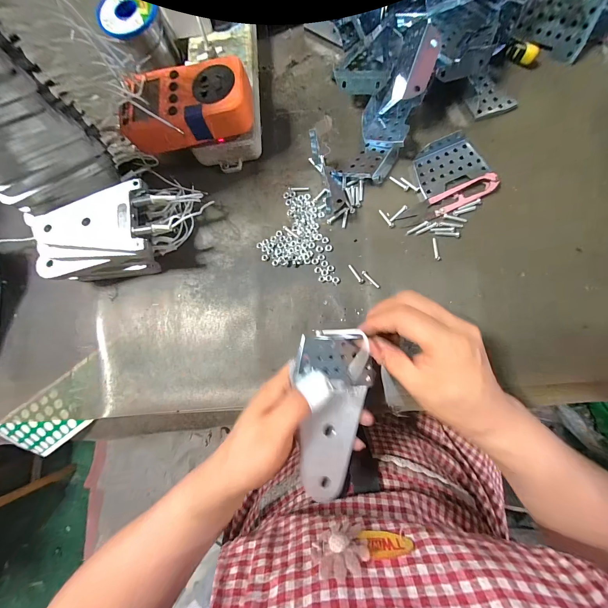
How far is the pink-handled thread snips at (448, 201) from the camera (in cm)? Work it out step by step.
Edges: (395, 222), (498, 176)
Physical size ≈ 11.5 cm
Apparent size = √((498 − 395)² + (222 − 176)²) = 113 px
Focal length ≈ 270 px
Depth = focal length × physical size ÷ apparent size = 270 × 11.5 ÷ 113 = 27.5 cm
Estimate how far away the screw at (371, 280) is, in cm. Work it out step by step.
Edges: (362, 271), (378, 289)
Physical size ≈ 2.5 cm
Apparent size = √((378 − 362)² + (289 − 271)²) = 24 px
Depth = focal length × physical size ÷ apparent size = 270 × 2.5 ÷ 24 = 28.1 cm
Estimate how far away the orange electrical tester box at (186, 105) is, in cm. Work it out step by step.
Edges: (119, 119), (252, 93)
Physical size ≈ 13.4 cm
Apparent size = √((252 − 119)² + (119 − 93)²) = 136 px
Depth = focal length × physical size ÷ apparent size = 270 × 13.4 ÷ 136 = 26.6 cm
